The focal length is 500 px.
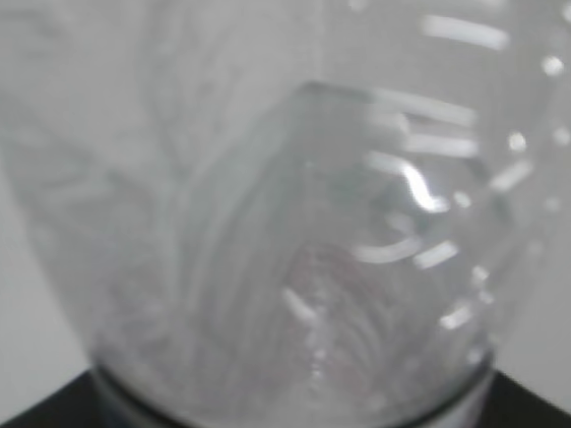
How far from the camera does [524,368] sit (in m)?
0.32

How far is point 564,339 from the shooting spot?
31.3 cm

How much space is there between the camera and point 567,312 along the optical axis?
12.40 inches

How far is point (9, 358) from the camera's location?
33.0 centimetres

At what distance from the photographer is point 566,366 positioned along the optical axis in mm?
312

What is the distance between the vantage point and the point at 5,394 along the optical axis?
330 millimetres

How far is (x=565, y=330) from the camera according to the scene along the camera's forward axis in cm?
31.4
